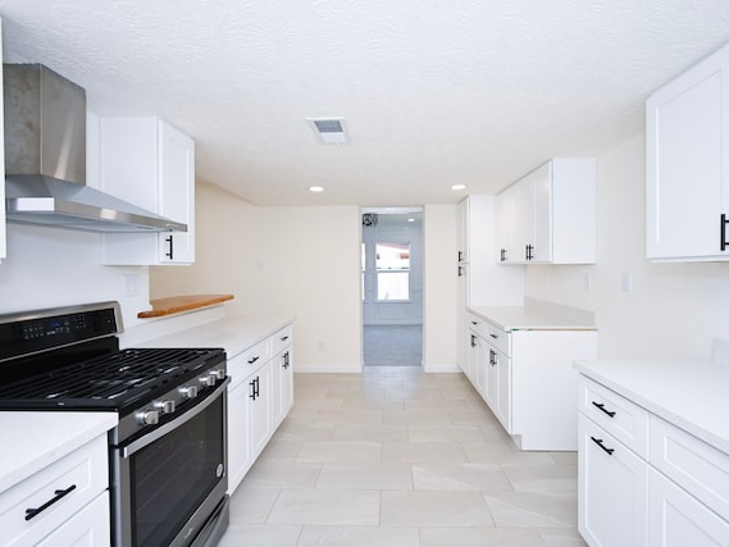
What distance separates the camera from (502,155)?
2.83 metres

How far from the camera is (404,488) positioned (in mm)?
2458

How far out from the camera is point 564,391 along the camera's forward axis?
2.87 m

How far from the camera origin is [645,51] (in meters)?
1.43

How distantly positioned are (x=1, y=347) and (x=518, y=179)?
363cm

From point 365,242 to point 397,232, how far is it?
2.55 feet

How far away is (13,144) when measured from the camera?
157 cm

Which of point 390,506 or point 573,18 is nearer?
point 573,18

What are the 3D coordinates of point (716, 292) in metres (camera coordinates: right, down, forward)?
(1.63, 0.09, 1.79)

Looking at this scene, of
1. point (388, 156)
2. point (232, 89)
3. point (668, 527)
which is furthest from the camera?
point (388, 156)

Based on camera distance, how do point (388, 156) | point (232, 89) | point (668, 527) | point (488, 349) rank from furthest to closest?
point (488, 349) → point (388, 156) → point (232, 89) → point (668, 527)

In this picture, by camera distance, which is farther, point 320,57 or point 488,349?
point 488,349

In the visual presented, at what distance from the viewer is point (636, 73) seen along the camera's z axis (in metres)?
1.60

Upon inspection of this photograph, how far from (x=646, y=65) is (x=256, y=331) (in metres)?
2.65

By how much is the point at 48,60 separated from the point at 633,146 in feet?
9.81

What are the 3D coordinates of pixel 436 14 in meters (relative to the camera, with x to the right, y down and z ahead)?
(0.23, -0.81, 1.24)

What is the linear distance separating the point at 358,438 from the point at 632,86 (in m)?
2.86

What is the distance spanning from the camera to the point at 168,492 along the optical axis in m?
1.61

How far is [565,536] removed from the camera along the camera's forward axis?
6.49 ft

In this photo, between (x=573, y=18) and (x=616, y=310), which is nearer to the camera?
(x=573, y=18)

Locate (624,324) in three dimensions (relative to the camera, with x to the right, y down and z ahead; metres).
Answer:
(1.67, 0.33, 2.51)

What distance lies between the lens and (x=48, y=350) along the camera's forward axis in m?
1.76

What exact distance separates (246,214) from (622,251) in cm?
424
